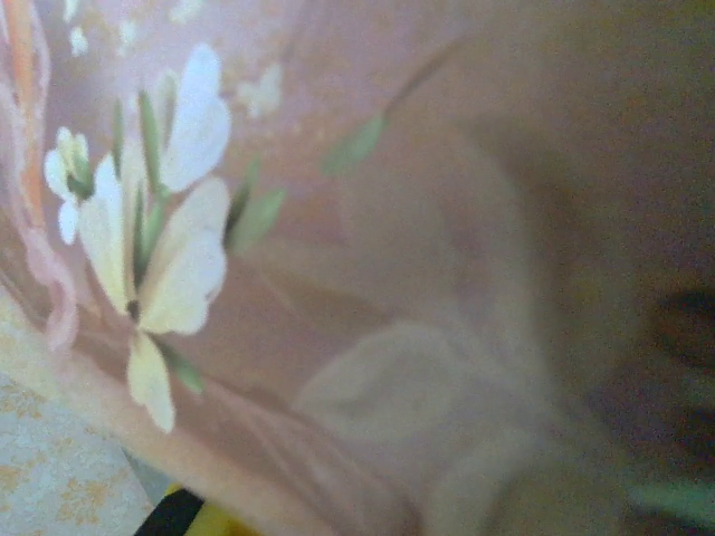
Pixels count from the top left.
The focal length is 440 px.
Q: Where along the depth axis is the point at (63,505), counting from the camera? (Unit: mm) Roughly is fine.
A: roughly 499 mm
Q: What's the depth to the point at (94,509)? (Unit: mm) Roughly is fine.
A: roughly 516 mm
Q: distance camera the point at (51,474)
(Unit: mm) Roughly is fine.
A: roughly 500 mm
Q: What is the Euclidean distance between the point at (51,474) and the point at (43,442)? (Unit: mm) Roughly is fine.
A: roughly 37 mm
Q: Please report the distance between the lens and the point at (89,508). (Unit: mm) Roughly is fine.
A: roughly 514 mm
